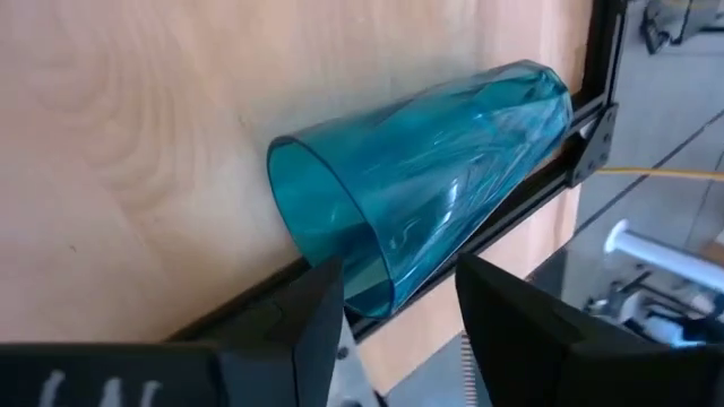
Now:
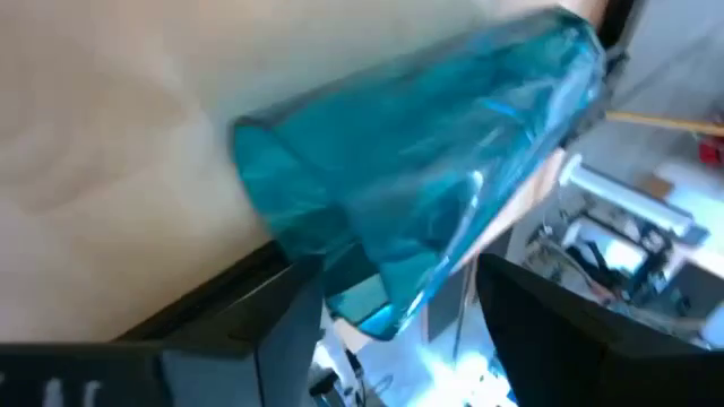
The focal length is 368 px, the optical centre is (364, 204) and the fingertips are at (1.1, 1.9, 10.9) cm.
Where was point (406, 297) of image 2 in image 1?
[400, 272]
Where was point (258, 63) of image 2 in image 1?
[289, 106]
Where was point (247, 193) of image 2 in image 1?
[278, 210]
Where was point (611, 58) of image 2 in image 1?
[596, 104]
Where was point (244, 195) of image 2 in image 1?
[276, 212]
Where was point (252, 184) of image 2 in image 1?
[282, 201]
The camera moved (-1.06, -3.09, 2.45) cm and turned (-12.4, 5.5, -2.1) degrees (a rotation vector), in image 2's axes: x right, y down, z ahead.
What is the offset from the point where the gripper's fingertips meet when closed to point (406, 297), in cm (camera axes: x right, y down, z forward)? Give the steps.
In image 1: (400, 272)
Lens distortion: small
Corrected for the turn = (400, 272) rotated by (12.4, -5.5, 2.1) degrees = (363, 192)
Parallax in y = 192 - 297 = -105 px
Pixels from centre = 192 - 204 = -12 px
Depth = (focal length * move down - pixels from centre * move ahead) / parallax = (368 * (-3.09) - (-12) * 2.45) / (-105) = (-1137.12 - (-29.4)) / (-105) = -1107.72 / (-105) = 10.5 cm
Right of the camera = (x - centre x) * depth / focal length = (406 - 364) * 10.5 / 368 = 1.2 cm
Down from the camera = (y - centre y) * depth / focal length = (297 - 204) * 10.5 / 368 = 2.7 cm
Offset = (right, down, depth) - fingertips = (1.2, 2.7, 10.5) - (1.1, 1.9, 10.9) = (0.1, 0.8, -0.4) cm
Between the fingers? yes
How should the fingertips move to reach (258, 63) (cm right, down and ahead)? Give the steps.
In image 1: (289, 106)
Lens distortion: small
Corrected for the turn = (289, 106) rotated by (12.4, -5.5, 2.1) degrees = (248, 6)
Parallax in y = 6 - 63 = -57 px
Pixels from centre = 6 - 204 = -198 px
Depth = (focal length * move down - pixels from centre * move ahead) / parallax = (368 * (-3.09) - (-198) * 2.45) / (-57) = (-1137.12 - (-485.1)) / (-57) = -652.02 / (-57) = 11.4 cm
Right of the camera = (x - centre x) * depth / focal length = (258 - 364) * 11.4 / 368 = -3.3 cm
Down from the camera = (y - centre y) * depth / focal length = (63 - 204) * 11.4 / 368 = -4.4 cm
Offset = (right, down, depth) - fingertips = (-3.3, -4.4, 11.4) - (1.1, 1.9, 10.9) = (-4.4, -6.3, 0.5) cm
Between the fingers? no
